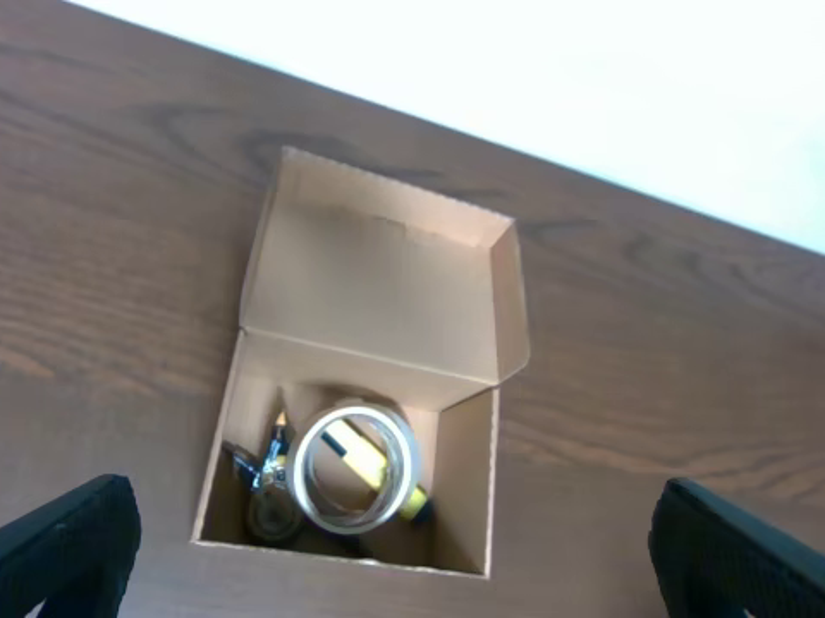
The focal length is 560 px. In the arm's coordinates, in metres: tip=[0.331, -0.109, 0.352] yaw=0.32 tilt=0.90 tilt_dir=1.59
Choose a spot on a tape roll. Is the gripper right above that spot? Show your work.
Tape roll: at (346, 522)
Spot straight below the gripper: (217, 531)
Error right in the image ≈ 0.088 m
Error up in the image ≈ 0.007 m
Image right, in the arm's axes = (cos(yaw), sin(yaw)) = (cos(0.32), sin(0.32)) = (0.949, 0.315)
Image up, in the arm's axes = (-sin(yaw), cos(yaw)) = (-0.315, 0.949)
Move = error right × image right + error up × image up = 0.088 × (0.949, 0.315) + 0.007 × (-0.315, 0.949) = (0.081, 0.034) m
New position = tip + move = (0.331, -0.109) + (0.081, 0.034) = (0.412, -0.075) m
Distance to move = √(0.081² + 0.034²) = 0.088 m
Lined up (within 0.02 m)? 0.088 ≥ 0.02, so no
